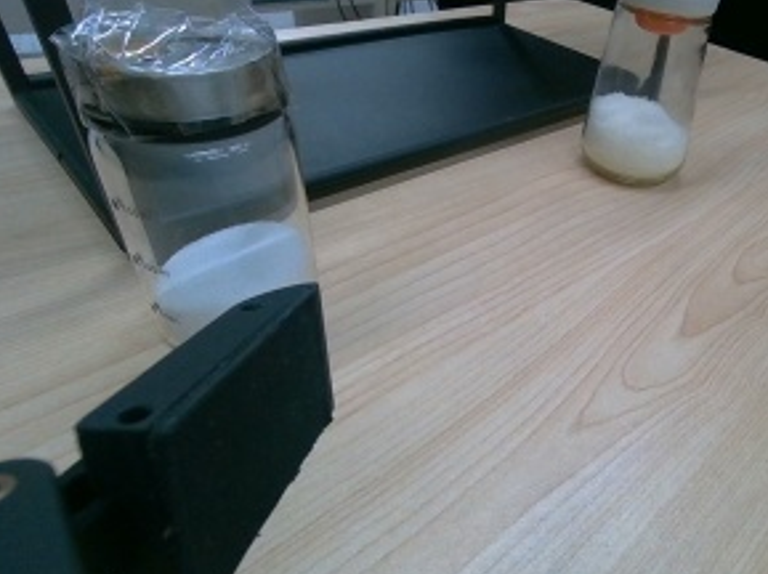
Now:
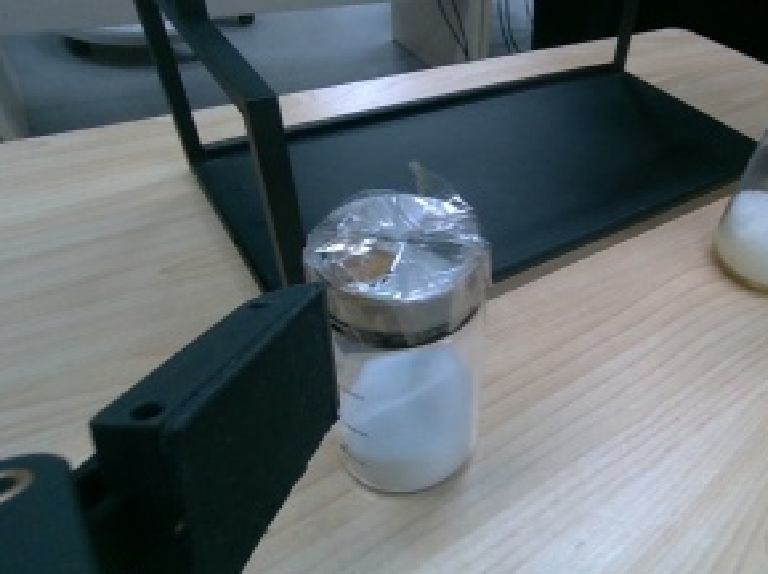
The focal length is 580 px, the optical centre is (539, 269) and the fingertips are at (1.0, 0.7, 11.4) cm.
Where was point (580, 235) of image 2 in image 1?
[445, 141]
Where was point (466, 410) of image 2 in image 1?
[300, 269]
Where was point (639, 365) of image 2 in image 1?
[500, 245]
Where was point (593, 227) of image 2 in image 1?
[459, 134]
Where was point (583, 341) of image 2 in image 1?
[443, 229]
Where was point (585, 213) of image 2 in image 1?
[453, 127]
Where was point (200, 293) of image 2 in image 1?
[13, 205]
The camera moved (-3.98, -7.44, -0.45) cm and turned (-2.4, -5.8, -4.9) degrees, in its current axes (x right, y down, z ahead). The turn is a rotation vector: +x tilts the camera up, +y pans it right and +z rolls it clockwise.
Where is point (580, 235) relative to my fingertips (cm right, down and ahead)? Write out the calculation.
Same point in image 1: (445, 141)
Lens distortion: small
With the camera's turn undone = (445, 141) rotated by (2.4, 5.8, 4.9) degrees = (516, 112)
Disparity in y = 112 - 235 = -123 px
Pixels from centre = 112 - 269 = -157 px
Depth = (focal length * move down - pixels from centre * move ahead) / disparity = (580 * (-7.44) - (-157) * (-0.45)) / (-123) = (-4315.2 - 70.65) / (-123) = -4385.85 / (-123) = 35.7 cm
Right of the camera = (x - centre x) * depth / focal length = (580 - 539) * 35.7 / 580 = 2.5 cm
Down from the camera = (y - centre y) * depth / focal length = (235 - 269) * 35.7 / 580 = -2.1 cm
Offset = (right, down, depth) - fingertips = (2.5, -2.1, 35.7) - (1.0, 0.7, 11.4) = (1.5, -2.8, 24.3) cm
Between the fingers? no
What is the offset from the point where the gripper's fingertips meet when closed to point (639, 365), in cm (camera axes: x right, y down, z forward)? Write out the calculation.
Same point in image 1: (500, 245)
Lens distortion: small
With the camera's turn undone = (500, 245) rotated by (2.4, 5.8, 4.9) degrees = (562, 220)
Disparity in y = 220 - 365 = -145 px
Pixels from centre = 220 - 269 = -49 px
Depth = (focal length * move down - pixels from centre * move ahead) / disparity = (580 * (-7.44) - (-49) * (-0.45)) / (-145) = (-4315.2 - 22.05) / (-145) = -4337.25 / (-145) = 29.9 cm
Right of the camera = (x - centre x) * depth / focal length = (639 - 539) * 29.9 / 580 = 5.2 cm
Down from the camera = (y - centre y) * depth / focal length = (365 - 269) * 29.9 / 580 = 4.9 cm
Offset = (right, down, depth) - fingertips = (5.2, 4.9, 29.9) - (1.0, 0.7, 11.4) = (4.2, 4.2, 18.5) cm
Between the fingers? no
